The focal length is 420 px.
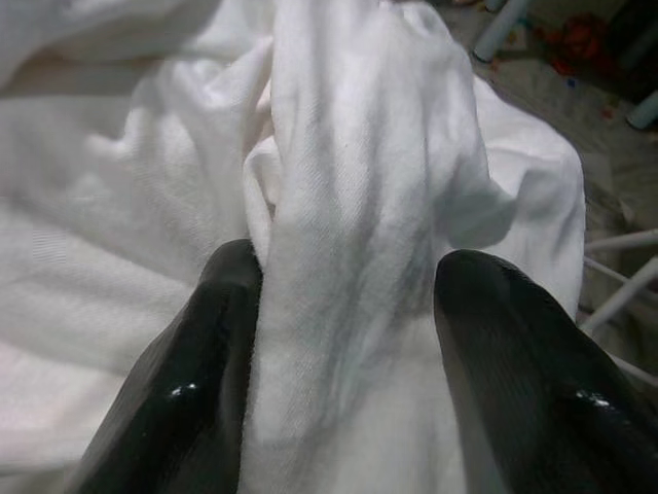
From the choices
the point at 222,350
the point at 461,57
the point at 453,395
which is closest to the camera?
the point at 222,350

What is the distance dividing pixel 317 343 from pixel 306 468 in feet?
0.083

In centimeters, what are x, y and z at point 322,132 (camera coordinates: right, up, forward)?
(-0.2, 2.3, 8.4)

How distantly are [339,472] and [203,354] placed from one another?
0.154 feet

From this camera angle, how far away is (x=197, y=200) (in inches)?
4.01

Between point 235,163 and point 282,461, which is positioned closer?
point 282,461

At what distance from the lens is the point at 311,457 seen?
3.21 inches

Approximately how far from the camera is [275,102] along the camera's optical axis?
8.8 centimetres

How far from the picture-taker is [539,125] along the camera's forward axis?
6.75 inches

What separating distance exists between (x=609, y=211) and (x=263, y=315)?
129.3cm

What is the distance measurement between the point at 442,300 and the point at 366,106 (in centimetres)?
4.4

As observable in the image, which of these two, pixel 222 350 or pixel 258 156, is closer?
pixel 222 350

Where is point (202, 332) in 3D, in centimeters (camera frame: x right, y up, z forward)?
(-2.0, -1.3, 6.4)

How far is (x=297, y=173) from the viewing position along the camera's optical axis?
7.8cm

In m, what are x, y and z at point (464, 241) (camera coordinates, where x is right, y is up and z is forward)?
(0.037, 0.002, 0.116)

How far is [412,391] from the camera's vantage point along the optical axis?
98 mm

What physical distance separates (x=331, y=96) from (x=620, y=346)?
107.1cm

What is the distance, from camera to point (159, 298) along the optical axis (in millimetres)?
99

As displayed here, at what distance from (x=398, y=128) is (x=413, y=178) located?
1.2 cm

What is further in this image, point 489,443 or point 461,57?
point 461,57

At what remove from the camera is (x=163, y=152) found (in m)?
0.100

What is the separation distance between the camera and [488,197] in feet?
0.396

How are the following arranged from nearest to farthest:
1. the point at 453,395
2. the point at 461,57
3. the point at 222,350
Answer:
the point at 222,350, the point at 453,395, the point at 461,57
